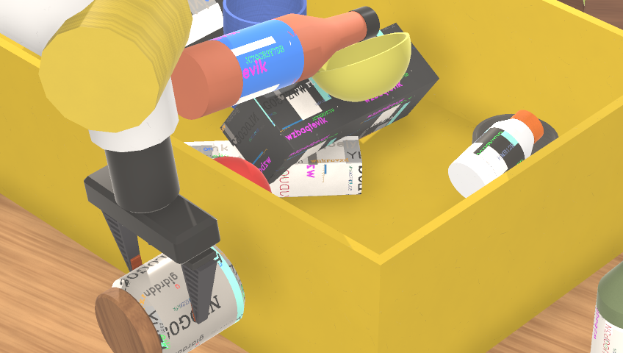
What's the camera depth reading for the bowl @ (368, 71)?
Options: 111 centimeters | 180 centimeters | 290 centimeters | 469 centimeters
180 centimeters
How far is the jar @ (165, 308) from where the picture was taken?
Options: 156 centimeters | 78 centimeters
156 centimeters
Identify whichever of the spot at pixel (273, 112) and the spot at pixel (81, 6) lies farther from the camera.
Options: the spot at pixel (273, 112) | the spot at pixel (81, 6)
the spot at pixel (273, 112)
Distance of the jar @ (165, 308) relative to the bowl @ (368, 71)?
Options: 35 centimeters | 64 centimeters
35 centimeters
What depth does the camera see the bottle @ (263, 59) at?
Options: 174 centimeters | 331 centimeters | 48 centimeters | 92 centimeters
174 centimeters
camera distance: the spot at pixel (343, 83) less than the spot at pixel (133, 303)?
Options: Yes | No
No
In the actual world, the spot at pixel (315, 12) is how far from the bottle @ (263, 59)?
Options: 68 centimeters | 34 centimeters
34 centimeters
